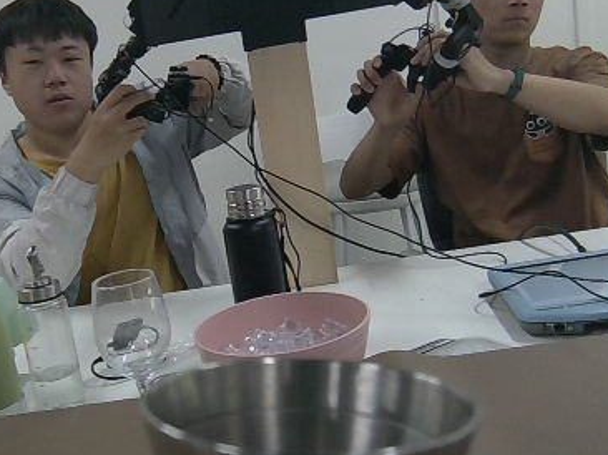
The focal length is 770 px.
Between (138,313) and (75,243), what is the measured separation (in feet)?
1.78

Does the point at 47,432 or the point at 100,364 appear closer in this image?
the point at 47,432

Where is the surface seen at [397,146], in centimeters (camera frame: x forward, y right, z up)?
(174.0, 20.5, 17.7)

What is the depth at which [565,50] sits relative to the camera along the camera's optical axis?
5.615 feet

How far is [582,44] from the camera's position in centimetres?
258.9

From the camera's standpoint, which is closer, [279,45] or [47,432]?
[47,432]

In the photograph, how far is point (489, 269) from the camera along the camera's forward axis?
4.088ft

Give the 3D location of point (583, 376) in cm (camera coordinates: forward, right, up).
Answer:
(61.5, 21.5, -11.5)

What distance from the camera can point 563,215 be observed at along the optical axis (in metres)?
1.70

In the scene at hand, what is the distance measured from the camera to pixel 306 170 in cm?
125.0

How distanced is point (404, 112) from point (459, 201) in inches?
17.44

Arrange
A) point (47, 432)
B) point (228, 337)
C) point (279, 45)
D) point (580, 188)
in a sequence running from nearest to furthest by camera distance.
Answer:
1. point (47, 432)
2. point (228, 337)
3. point (279, 45)
4. point (580, 188)

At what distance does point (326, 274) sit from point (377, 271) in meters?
0.09

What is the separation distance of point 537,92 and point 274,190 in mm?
527

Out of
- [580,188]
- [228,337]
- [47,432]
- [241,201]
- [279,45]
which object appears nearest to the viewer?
[47,432]

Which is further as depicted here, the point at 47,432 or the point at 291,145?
the point at 291,145

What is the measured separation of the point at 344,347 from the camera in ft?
2.58

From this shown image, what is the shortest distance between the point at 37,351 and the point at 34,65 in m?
0.66

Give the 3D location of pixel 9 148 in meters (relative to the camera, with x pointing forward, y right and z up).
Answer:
(1.436, -0.562, 0.151)

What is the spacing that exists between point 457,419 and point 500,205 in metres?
1.50

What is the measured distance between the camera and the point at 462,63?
4.377 feet

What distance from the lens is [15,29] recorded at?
1341mm

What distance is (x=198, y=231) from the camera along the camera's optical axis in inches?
62.49
